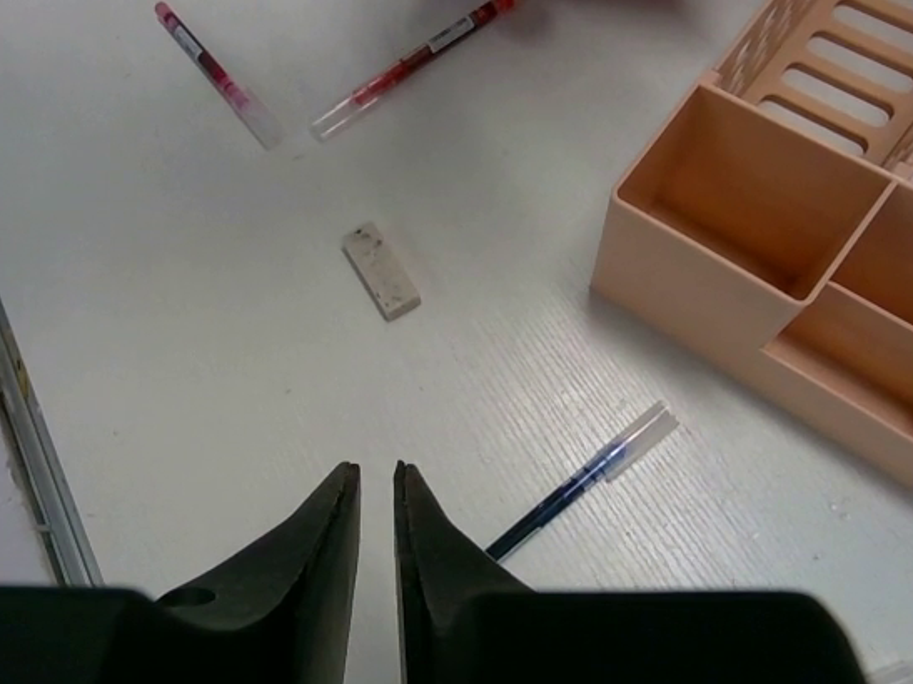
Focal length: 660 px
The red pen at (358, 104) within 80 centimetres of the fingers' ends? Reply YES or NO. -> YES
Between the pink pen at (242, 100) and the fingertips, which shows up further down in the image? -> the fingertips
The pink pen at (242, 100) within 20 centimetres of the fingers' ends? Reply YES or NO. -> NO
